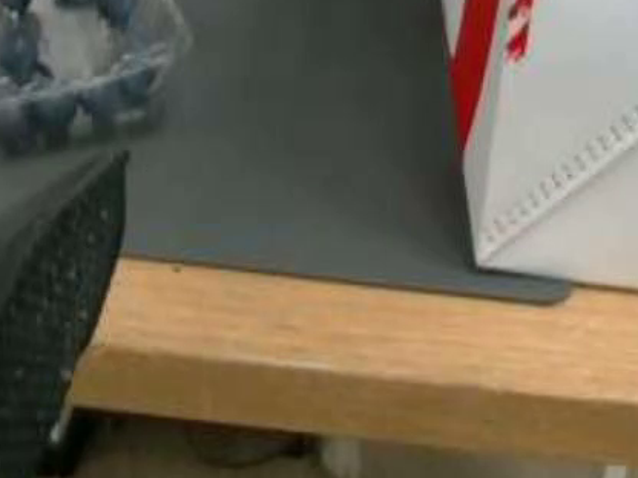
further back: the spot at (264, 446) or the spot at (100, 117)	The spot at (264, 446)
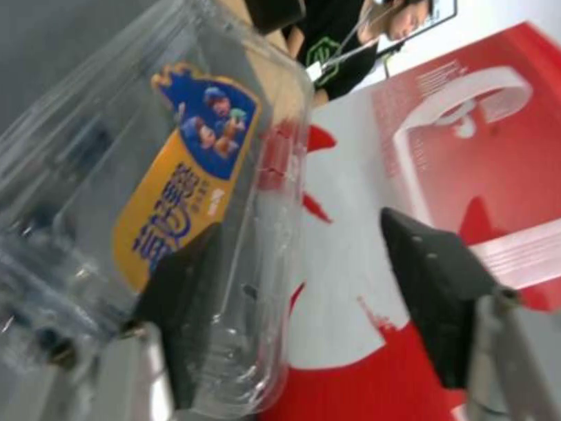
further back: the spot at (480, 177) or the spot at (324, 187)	The spot at (324, 187)
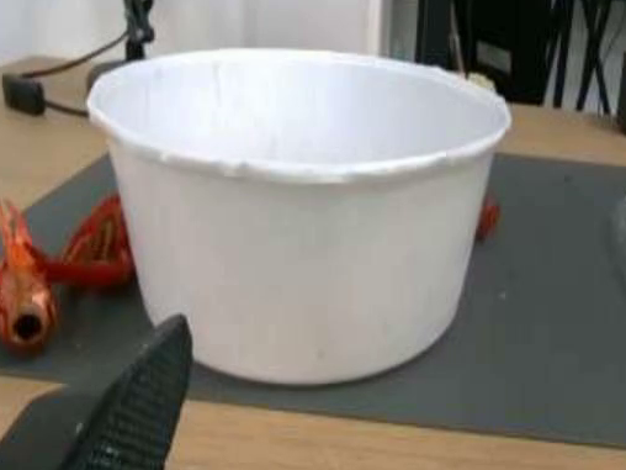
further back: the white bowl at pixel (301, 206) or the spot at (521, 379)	The spot at (521, 379)
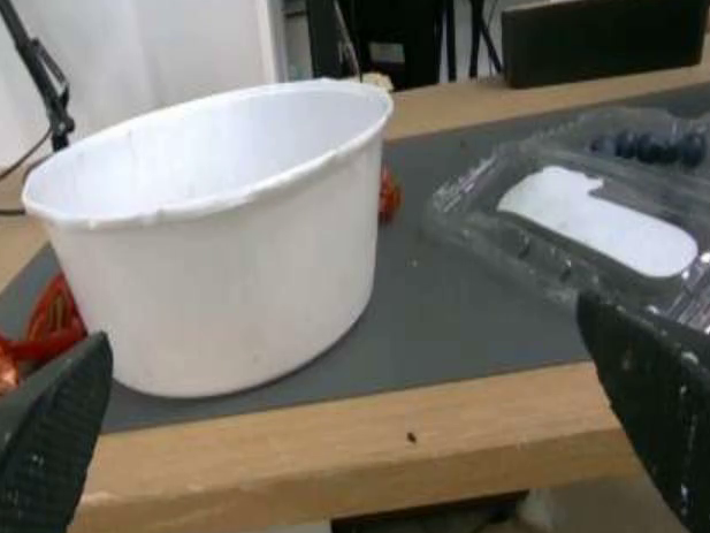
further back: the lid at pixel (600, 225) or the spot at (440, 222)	The spot at (440, 222)
